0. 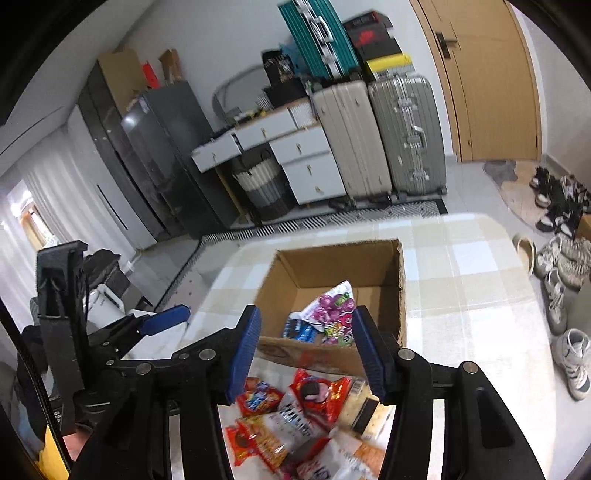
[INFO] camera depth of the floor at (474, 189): 1.34 meters
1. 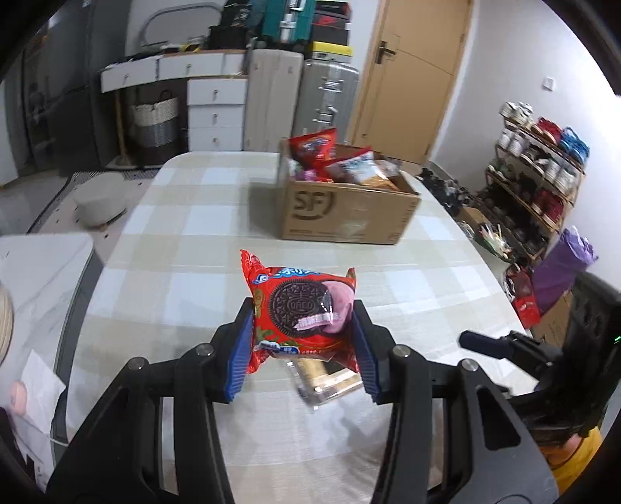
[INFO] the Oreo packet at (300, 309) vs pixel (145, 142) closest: The Oreo packet at (300, 309)
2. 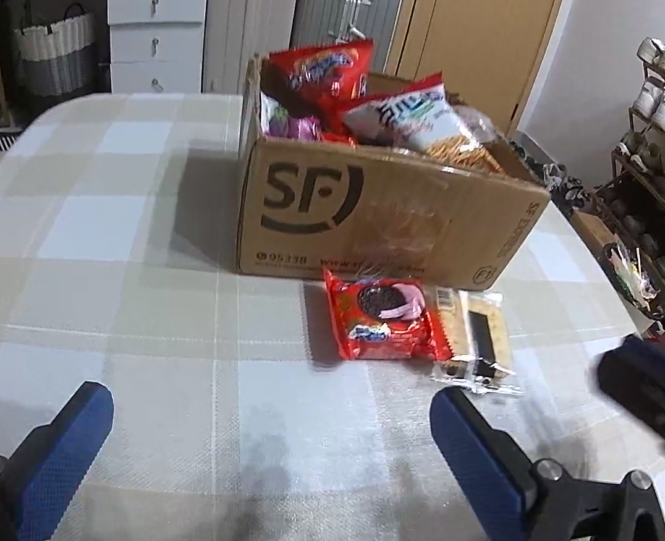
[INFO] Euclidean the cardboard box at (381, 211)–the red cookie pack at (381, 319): 0.06 meters
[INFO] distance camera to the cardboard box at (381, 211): 0.22 meters
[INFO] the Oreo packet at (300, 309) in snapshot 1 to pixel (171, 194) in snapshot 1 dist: 0.48 meters
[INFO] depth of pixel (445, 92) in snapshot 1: 2.03 meters
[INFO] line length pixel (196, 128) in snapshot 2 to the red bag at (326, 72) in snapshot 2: 0.21 meters
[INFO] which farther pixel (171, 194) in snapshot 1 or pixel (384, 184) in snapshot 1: Pixel (171, 194) in snapshot 1
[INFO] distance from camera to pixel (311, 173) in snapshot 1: 0.40 meters
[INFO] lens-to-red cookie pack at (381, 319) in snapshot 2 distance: 0.22 meters
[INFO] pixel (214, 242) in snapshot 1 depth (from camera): 0.38 meters
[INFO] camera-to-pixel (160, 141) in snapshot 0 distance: 1.56 meters
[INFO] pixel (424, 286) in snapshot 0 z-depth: 0.37 meters
